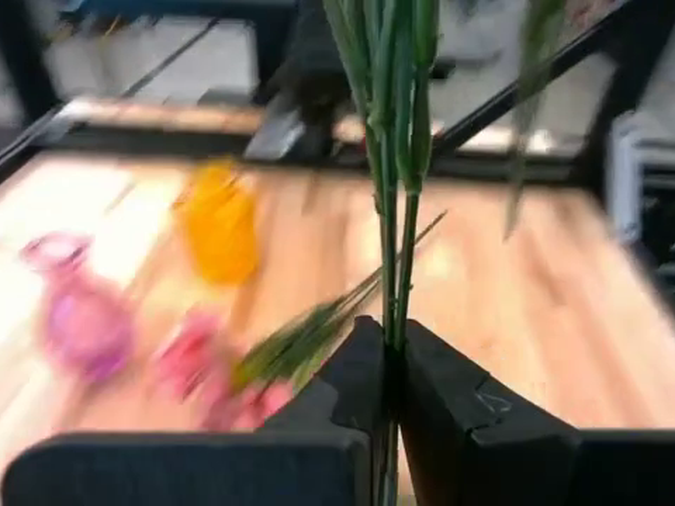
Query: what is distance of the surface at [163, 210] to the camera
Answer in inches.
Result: 20.2 inches.
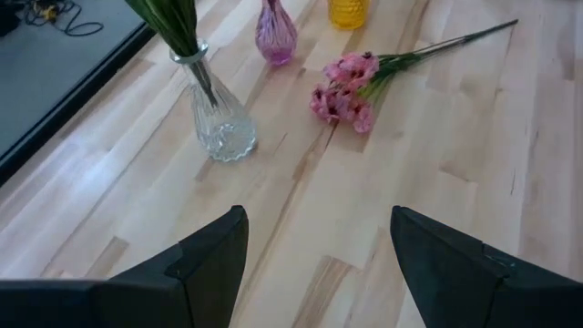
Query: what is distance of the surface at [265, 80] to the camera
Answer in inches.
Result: 17.0 inches.
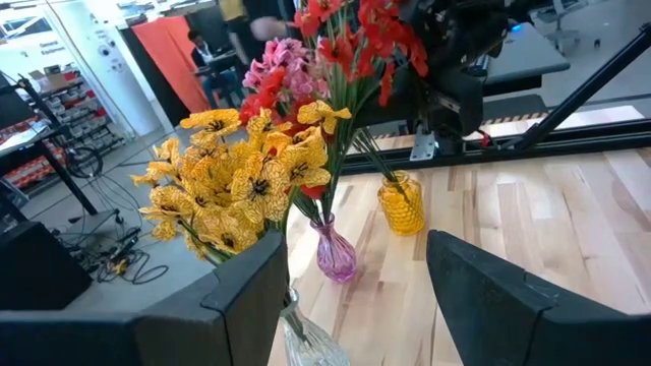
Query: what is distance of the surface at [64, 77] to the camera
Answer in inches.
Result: 190.4 inches.
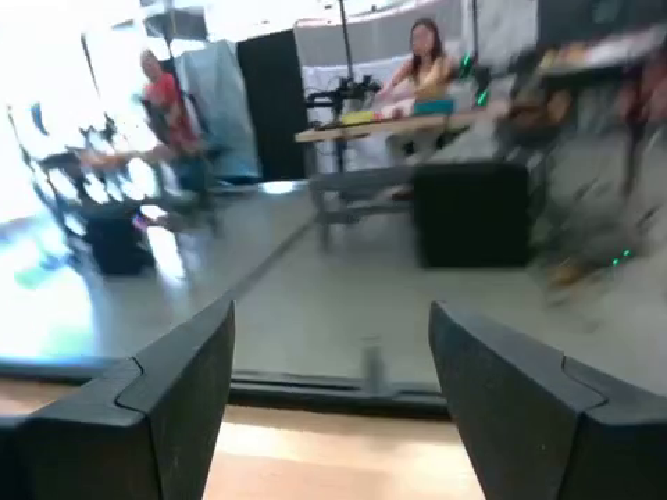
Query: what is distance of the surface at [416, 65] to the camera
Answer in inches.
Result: 108.2 inches.
